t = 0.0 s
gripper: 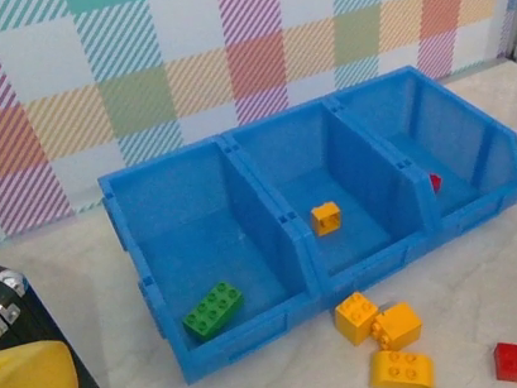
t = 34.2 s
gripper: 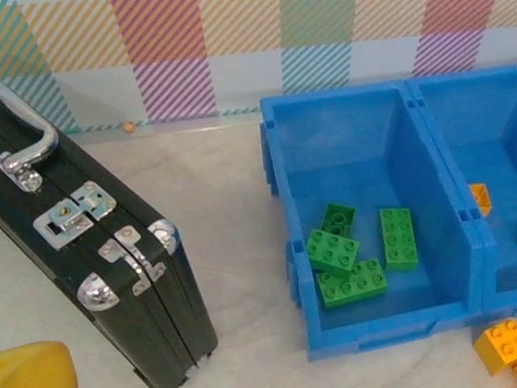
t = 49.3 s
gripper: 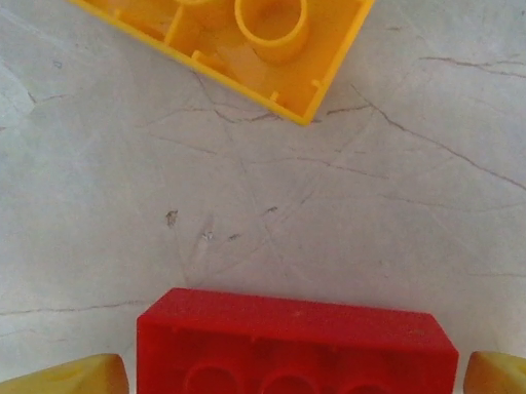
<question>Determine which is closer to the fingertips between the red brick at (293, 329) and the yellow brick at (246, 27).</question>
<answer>The red brick.</answer>
